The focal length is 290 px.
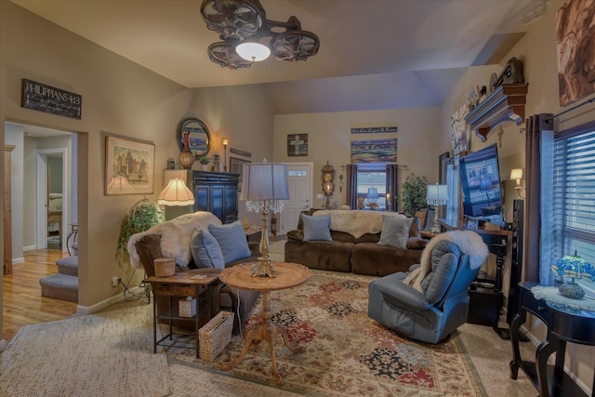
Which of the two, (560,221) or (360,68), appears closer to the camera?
(560,221)

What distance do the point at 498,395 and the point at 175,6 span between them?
3.73m

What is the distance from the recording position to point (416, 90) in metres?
6.96

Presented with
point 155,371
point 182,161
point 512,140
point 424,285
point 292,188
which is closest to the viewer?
point 155,371

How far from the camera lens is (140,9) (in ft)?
7.89

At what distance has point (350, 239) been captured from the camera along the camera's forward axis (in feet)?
16.6

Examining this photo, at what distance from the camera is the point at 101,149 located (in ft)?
10.6

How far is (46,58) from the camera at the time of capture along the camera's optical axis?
8.86ft

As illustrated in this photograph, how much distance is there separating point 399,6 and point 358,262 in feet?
11.3

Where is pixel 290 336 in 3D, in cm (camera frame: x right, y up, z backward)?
(-6, -126, -267)

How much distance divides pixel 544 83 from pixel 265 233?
2.69 meters

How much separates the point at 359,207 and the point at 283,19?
5.89m

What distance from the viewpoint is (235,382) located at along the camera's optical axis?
6.70ft

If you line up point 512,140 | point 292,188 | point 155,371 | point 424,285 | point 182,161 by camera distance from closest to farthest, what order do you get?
point 155,371 < point 424,285 < point 512,140 < point 182,161 < point 292,188

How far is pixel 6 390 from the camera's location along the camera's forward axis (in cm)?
194

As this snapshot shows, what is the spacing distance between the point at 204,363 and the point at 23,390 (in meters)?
1.15

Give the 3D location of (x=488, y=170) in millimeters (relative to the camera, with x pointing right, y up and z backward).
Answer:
(2166, 316, -3297)

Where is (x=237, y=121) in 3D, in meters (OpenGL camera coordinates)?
(-1.32, 1.69, -6.38)

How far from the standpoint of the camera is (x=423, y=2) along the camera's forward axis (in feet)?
7.38

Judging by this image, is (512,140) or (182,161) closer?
(512,140)

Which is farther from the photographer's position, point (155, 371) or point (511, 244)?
point (511, 244)

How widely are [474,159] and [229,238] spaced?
315cm

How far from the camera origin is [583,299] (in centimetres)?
167
